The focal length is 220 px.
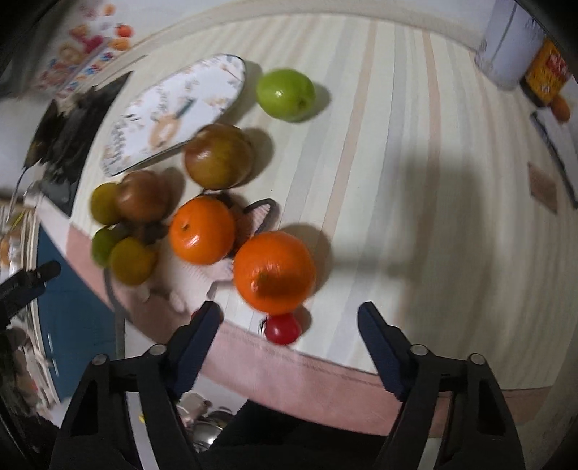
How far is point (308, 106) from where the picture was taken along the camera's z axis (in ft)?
0.58

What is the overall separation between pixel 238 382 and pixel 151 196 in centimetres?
21.9

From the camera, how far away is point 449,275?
16.4 centimetres

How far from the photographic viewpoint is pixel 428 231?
0.17 meters

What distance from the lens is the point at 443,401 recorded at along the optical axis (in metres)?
0.15

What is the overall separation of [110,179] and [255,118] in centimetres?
28.0

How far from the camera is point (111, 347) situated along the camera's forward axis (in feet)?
3.68

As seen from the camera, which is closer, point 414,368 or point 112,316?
point 414,368

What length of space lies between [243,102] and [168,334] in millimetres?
296

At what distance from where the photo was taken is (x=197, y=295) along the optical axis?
0.22 meters

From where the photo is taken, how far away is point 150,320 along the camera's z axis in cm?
23.9

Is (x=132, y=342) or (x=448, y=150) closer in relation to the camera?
(x=448, y=150)

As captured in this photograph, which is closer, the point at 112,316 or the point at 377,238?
the point at 377,238

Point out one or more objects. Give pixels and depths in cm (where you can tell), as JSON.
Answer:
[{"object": "metal can", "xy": [502, 47]}, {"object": "plate", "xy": [173, 112], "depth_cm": 24.7}, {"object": "sauce bottle", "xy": [549, 72]}, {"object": "small red fruit", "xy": [283, 329], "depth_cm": 17.3}]

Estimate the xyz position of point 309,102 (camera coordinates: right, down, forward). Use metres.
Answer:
(0.020, -0.132, 0.175)

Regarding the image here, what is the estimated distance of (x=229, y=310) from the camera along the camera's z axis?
0.694 feet

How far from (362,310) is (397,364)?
0.04m

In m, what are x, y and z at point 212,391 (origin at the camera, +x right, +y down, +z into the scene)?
(-0.437, 0.844, 1.052)
